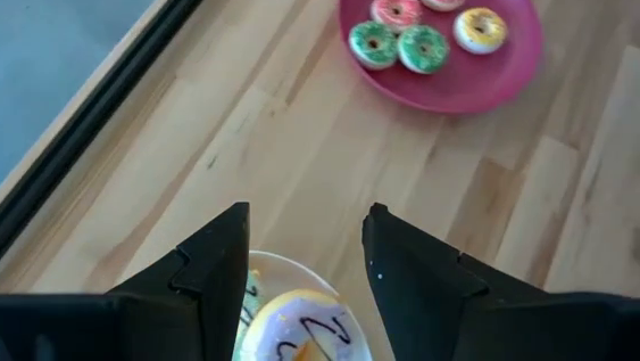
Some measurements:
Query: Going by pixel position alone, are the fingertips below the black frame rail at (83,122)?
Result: yes
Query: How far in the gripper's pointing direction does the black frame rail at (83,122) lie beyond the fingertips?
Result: 23.4 cm
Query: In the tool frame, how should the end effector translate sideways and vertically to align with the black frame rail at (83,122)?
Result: 19.3 cm to the left / 2.8 cm down
